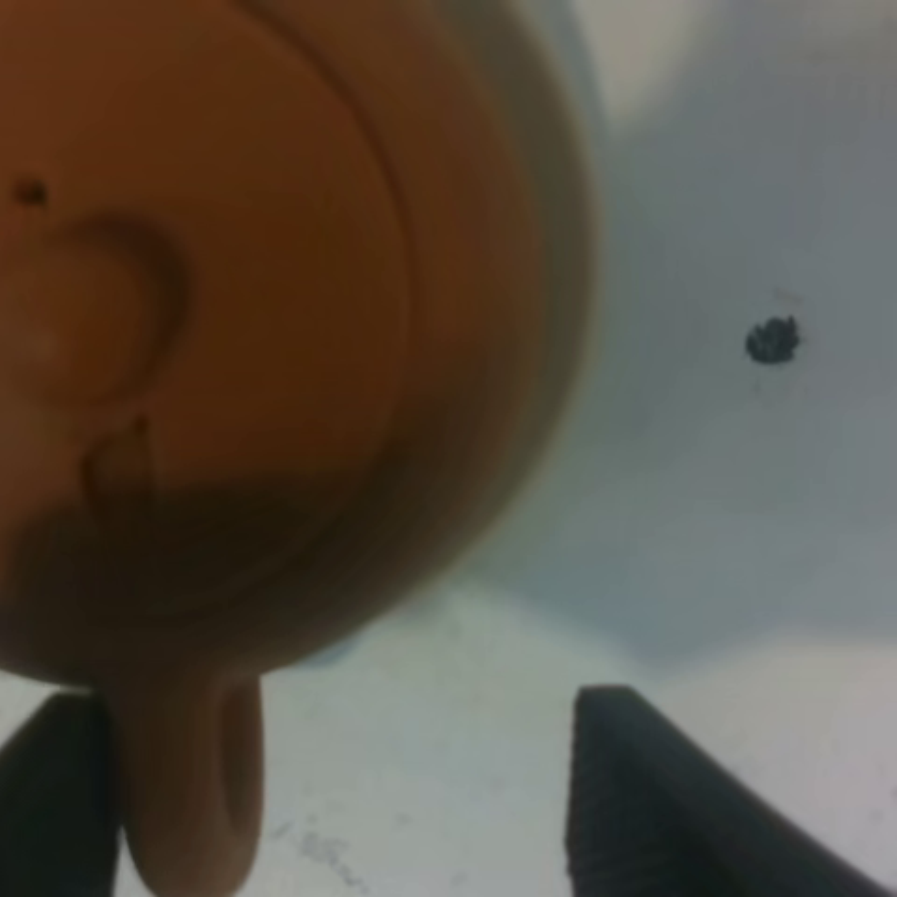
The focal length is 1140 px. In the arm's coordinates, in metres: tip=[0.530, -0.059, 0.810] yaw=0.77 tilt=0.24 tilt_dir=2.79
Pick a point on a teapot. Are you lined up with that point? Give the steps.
Teapot: pixel (111, 337)
Spot straight below the gripper: (345, 583)
Error right in the image: about -0.018 m
Error up in the image: about 0.044 m
Image right, in the arm's axes = (cos(yaw), sin(yaw)) = (cos(0.77), sin(0.77)) = (0.718, 0.696)
Image up, in the arm's axes = (-sin(yaw), cos(yaw)) = (-0.696, 0.718)
Move = error right * image right + error up * image up = -0.018 * (0.718, 0.696) + 0.044 * (-0.696, 0.718) = (-0.044, 0.019) m
Goal = tip + move = (0.530, -0.059) + (-0.044, 0.019) = (0.486, -0.040) m
Distance to move = sqrt((-0.044)^2 + 0.019^2) = 0.048 m
Lined up (within 0.02 m)? 0.048 >= 0.02, so no
